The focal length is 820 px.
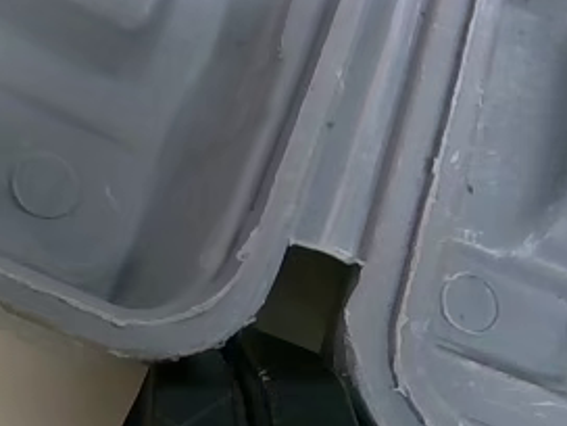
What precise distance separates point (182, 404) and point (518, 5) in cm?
8.2

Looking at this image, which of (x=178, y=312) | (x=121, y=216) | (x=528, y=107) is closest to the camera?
(x=178, y=312)

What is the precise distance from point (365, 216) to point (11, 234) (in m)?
0.038

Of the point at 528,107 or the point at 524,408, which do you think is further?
the point at 528,107

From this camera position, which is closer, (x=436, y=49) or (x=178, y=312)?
(x=178, y=312)

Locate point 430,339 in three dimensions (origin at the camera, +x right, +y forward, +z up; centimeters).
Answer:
(1.5, 8.6, -1.3)

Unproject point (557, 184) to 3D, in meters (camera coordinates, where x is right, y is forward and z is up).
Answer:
(0.034, 0.111, 0.003)

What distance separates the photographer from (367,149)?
90 mm

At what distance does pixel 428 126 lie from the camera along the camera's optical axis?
0.311 feet

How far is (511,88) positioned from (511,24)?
0.011 metres

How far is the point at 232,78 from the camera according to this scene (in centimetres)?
10.3

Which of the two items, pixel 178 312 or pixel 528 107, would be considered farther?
pixel 528 107

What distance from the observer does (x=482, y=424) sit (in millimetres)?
83

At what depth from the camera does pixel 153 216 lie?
0.311ft

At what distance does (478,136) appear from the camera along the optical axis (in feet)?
0.364

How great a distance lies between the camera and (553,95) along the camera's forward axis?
0.391 feet

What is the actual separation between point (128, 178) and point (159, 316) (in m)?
0.028

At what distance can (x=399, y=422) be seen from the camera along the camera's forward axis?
7.9 centimetres

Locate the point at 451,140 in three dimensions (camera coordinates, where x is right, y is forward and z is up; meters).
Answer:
(0.018, 0.095, 0.008)

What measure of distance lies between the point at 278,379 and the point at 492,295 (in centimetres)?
3.7

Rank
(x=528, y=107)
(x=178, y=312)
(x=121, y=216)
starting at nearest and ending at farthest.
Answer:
1. (x=178, y=312)
2. (x=121, y=216)
3. (x=528, y=107)

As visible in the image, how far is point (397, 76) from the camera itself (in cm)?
9.6
